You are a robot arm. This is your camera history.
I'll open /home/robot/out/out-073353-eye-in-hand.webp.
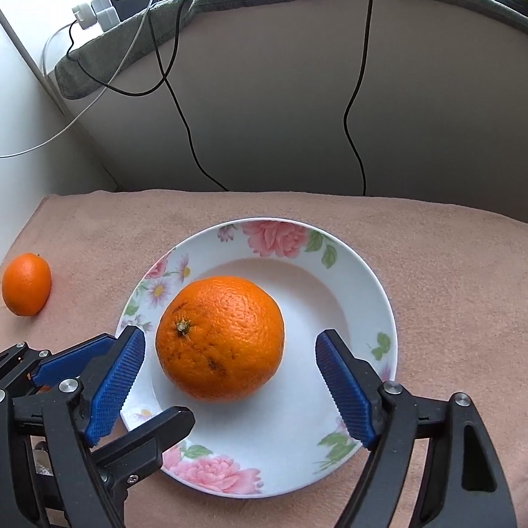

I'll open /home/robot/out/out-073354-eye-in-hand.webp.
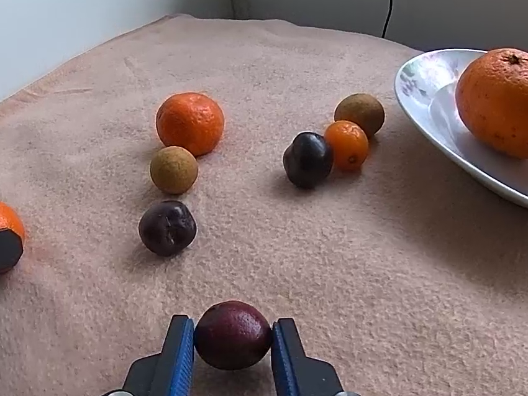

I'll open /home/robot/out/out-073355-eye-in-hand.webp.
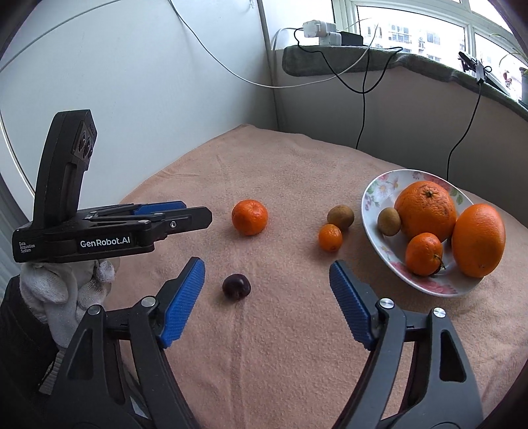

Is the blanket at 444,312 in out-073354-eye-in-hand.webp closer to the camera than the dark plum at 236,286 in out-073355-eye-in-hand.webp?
Yes.

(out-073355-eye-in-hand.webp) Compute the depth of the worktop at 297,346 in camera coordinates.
133 millimetres.

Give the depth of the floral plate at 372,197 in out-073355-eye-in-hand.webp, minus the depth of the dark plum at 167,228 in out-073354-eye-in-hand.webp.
46 millimetres.

